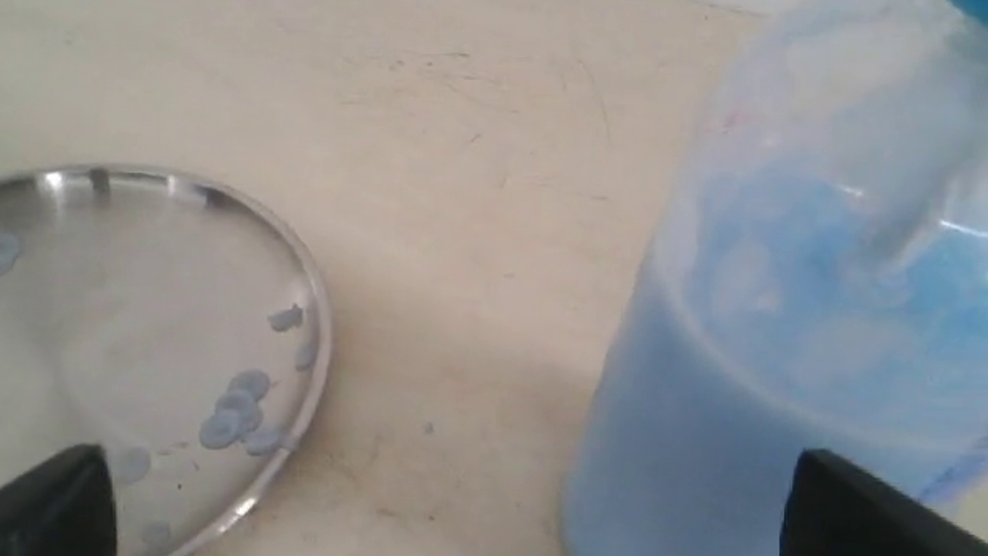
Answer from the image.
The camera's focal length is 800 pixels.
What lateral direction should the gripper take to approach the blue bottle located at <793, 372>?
Right.
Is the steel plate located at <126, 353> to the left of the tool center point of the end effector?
Yes.
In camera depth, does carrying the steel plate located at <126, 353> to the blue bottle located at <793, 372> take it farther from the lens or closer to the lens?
Closer.
